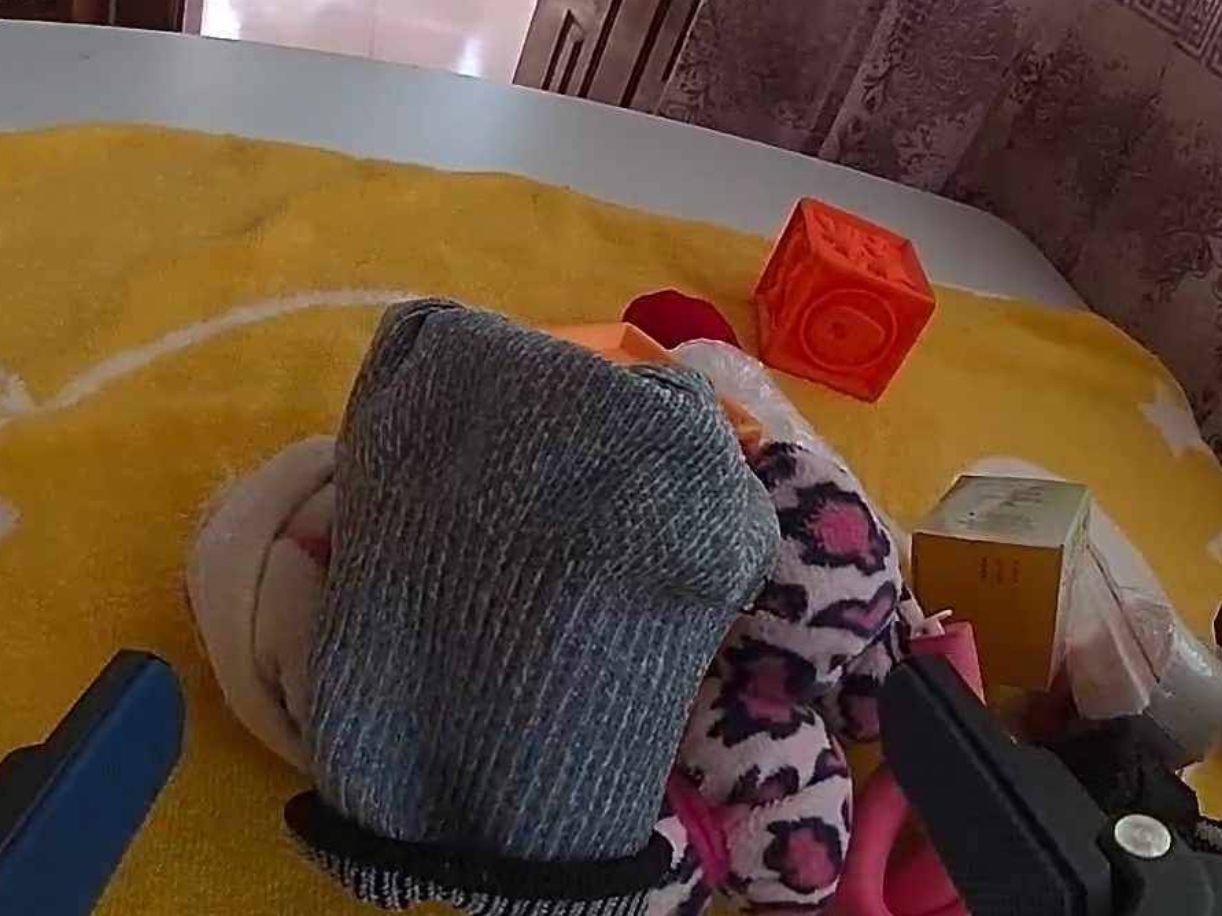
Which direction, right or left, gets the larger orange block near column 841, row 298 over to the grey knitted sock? left
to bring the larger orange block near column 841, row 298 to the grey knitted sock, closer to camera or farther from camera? closer
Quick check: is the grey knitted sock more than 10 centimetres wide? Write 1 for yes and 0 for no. 0
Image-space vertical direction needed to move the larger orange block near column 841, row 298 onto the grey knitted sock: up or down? down
